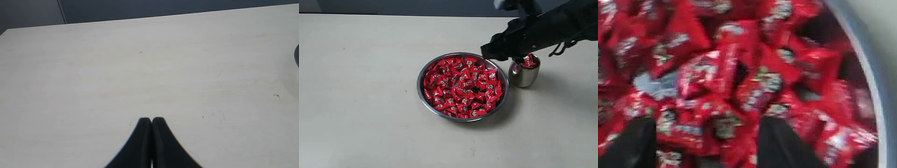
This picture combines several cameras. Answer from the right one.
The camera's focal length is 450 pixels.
Prompt: Along the gripper's forward direction, how far do the fingertips have left to the heaped candies at 694,57?
A: 8.6 in B: 5.2 in
Response: B

Prompt: Is the arm lined up on the heaped candies at 694,57, give or take 2 in?
A: No B: Yes
Response: B

